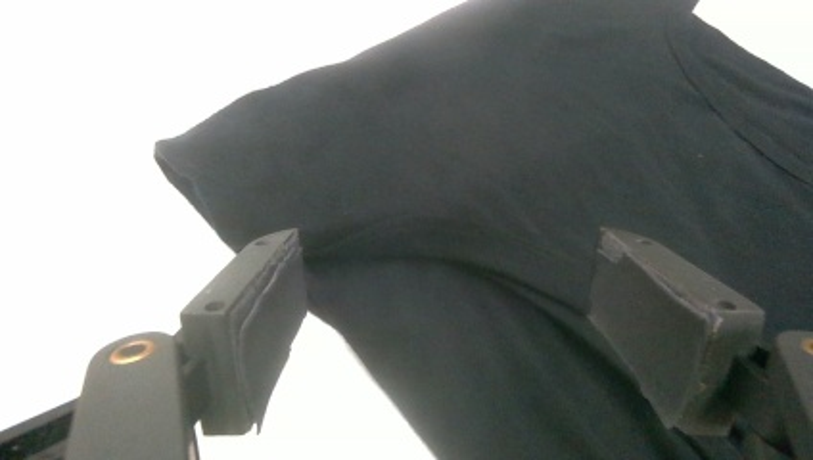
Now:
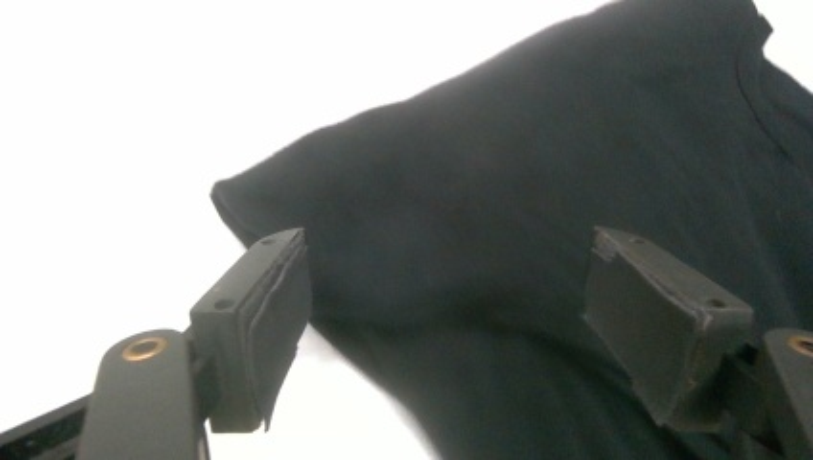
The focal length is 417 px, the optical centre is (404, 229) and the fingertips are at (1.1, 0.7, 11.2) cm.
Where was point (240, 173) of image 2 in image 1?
[184, 133]
